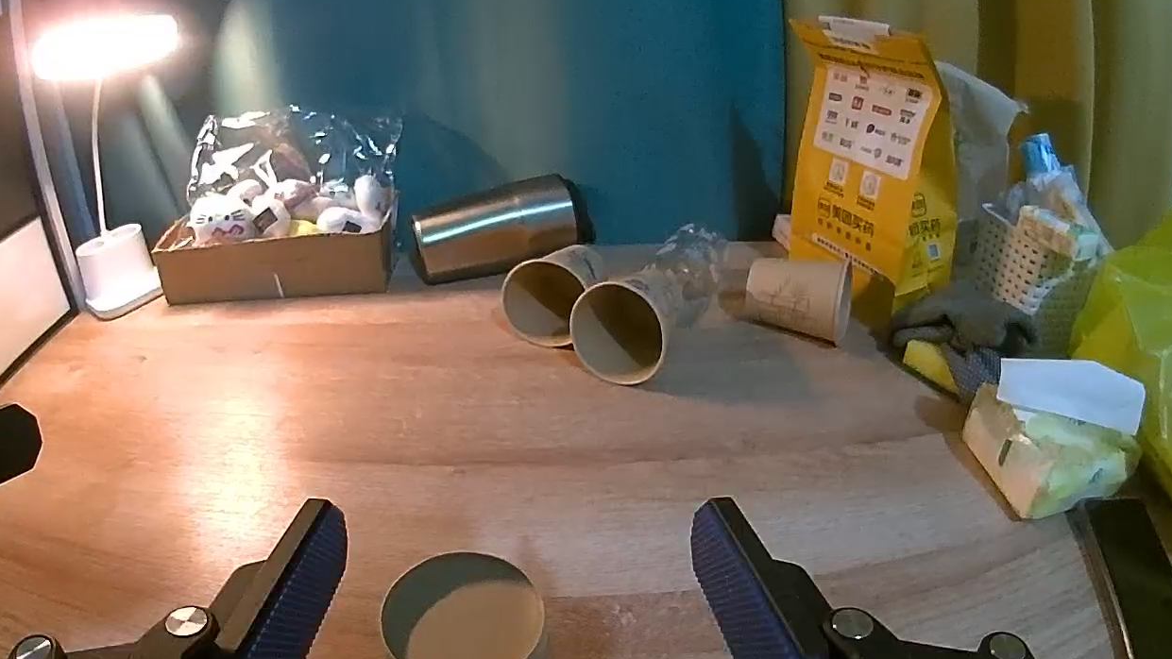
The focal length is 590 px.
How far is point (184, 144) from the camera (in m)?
0.549
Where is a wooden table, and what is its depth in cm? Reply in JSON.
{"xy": [433, 413], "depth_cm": 39.6}
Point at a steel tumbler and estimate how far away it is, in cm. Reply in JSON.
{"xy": [495, 228], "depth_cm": 54.6}
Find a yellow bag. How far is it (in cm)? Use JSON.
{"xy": [873, 158], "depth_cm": 40.8}
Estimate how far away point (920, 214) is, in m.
0.390
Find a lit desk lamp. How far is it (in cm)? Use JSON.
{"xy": [103, 44], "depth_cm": 40.6}
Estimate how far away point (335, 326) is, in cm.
50.6
